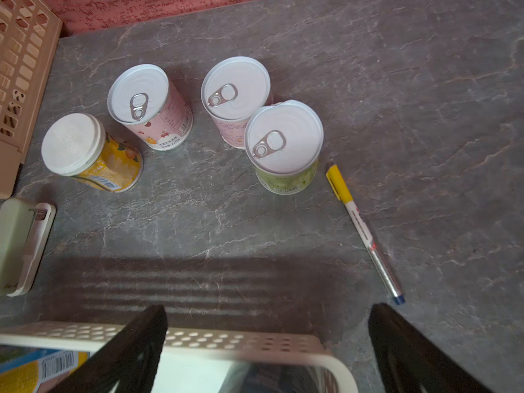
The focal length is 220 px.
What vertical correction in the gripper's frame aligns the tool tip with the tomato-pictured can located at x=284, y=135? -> Up 3.9 cm
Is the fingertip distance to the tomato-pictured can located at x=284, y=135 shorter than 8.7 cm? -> No
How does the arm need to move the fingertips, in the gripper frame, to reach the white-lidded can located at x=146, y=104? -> Left 13.4 cm; up 6.0 cm; forward 19.9 cm
